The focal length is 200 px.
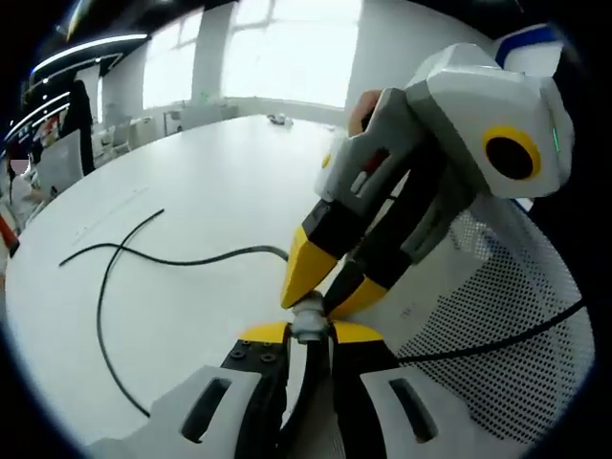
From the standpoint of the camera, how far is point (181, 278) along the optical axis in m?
0.260

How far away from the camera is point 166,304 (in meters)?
0.221

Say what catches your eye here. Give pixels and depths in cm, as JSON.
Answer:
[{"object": "gland", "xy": [308, 320], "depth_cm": 10.3}]

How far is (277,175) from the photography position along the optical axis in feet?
1.900

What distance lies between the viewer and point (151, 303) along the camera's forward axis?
0.702 feet

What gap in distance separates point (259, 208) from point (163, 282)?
0.833 ft

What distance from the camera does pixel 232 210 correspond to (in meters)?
0.412

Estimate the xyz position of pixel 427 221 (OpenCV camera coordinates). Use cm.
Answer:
(6.8, -0.5, 9.9)

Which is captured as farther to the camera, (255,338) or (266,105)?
(266,105)

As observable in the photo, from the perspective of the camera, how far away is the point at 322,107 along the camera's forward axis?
202.1 centimetres

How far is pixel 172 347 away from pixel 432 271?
46.2 centimetres

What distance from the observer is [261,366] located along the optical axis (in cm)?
6.4

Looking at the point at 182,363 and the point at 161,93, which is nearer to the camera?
the point at 182,363

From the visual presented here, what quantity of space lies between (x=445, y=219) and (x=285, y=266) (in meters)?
0.256

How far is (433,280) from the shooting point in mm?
331

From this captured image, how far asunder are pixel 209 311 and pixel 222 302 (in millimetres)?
22

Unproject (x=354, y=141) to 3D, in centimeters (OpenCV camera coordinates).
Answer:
(2.2, -4.2, 8.6)

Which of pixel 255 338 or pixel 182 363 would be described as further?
pixel 182 363
